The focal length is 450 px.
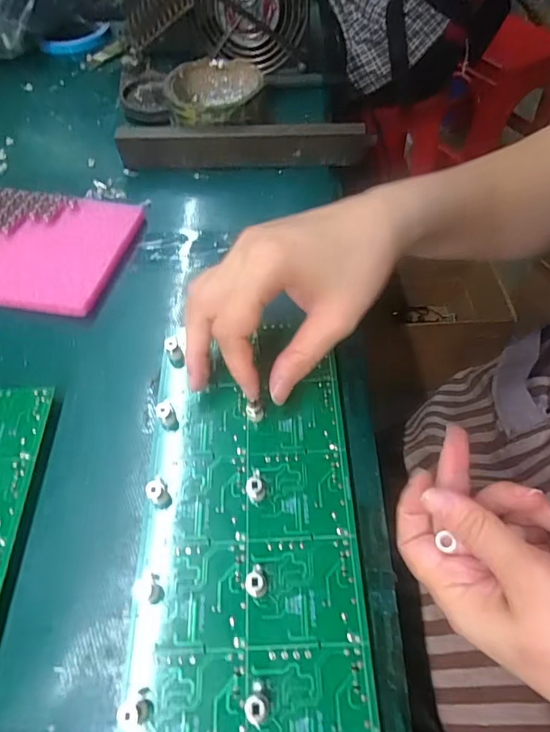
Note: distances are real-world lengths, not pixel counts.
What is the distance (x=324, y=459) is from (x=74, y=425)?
0.496 feet

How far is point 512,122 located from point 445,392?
1245 mm

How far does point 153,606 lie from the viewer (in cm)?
20.6

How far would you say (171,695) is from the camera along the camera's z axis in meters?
0.185

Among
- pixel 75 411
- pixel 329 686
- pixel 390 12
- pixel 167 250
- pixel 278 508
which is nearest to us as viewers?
pixel 329 686

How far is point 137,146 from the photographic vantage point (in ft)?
1.279

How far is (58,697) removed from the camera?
19.3 centimetres

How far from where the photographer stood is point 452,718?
25.0 centimetres

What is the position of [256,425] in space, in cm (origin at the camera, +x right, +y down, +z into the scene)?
(-1.1, 3.5, 25.7)

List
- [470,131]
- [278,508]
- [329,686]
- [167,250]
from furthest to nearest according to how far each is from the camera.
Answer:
1. [470,131]
2. [167,250]
3. [278,508]
4. [329,686]

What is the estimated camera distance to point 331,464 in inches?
9.47

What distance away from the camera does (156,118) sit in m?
0.444

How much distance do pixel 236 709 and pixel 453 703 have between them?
14.8cm

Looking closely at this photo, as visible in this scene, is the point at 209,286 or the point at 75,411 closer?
the point at 209,286

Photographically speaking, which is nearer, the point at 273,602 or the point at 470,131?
the point at 273,602

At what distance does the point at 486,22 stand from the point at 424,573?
1.058 metres

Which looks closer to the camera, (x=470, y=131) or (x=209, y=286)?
(x=209, y=286)

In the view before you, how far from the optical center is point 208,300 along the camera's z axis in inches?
9.46

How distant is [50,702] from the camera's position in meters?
0.192

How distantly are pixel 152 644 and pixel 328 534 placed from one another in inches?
3.68

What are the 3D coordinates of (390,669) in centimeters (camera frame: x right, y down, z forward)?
(5.1, 13.6, 19.6)

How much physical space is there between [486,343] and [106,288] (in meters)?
0.821

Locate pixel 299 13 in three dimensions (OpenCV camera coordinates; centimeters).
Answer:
(2.6, -36.4, 47.0)
